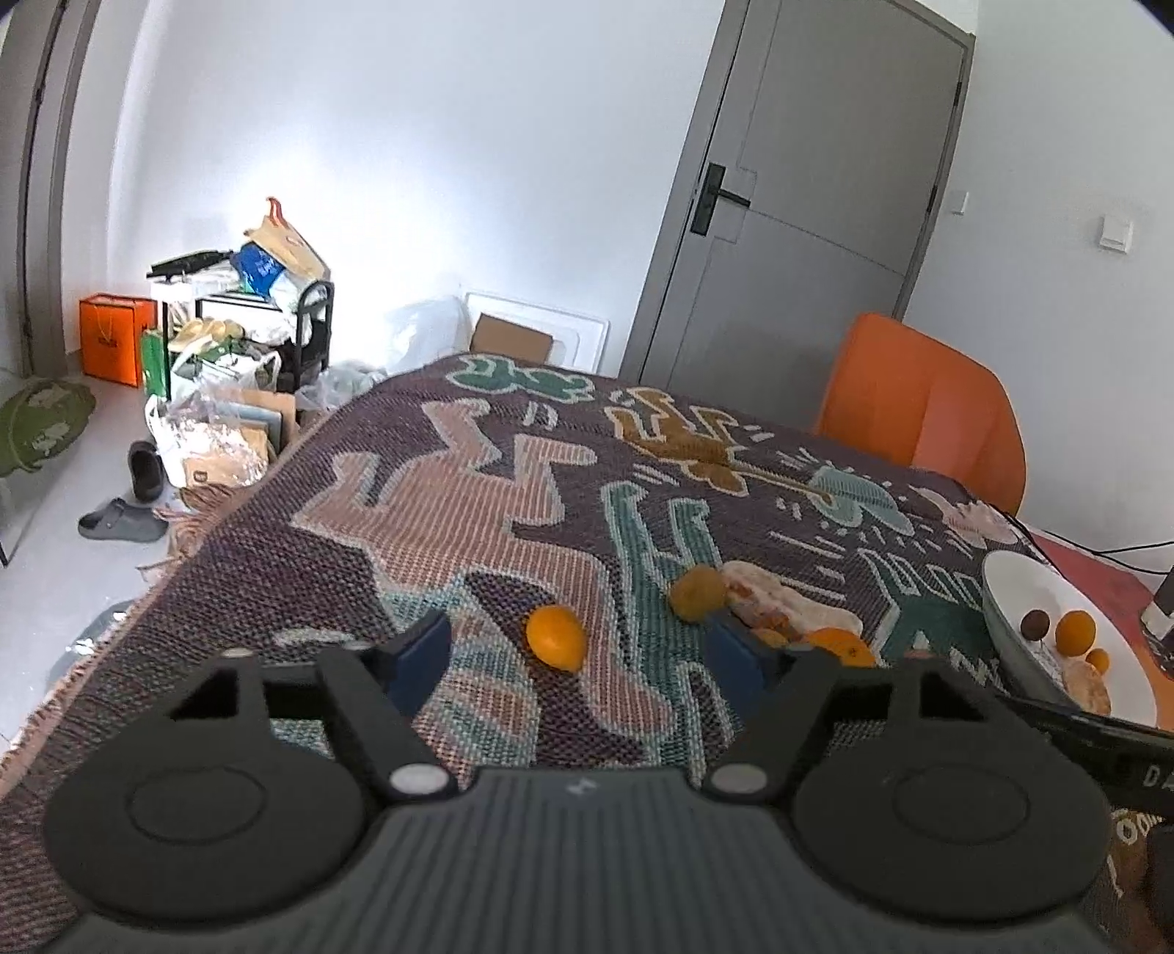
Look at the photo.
**Please determine how far apart the small orange fruit at pixel x=556, y=637 and the plate at pixel x=1017, y=584 are.**
approximately 38.3 cm

**Does the small orange fruit at pixel x=556, y=637 measure wider than 1 cm across? Return a boolean.**
true

**Which has more distance from the camera: the small orange fruit at pixel x=556, y=637 or the plate at pixel x=1017, y=584?**
the plate

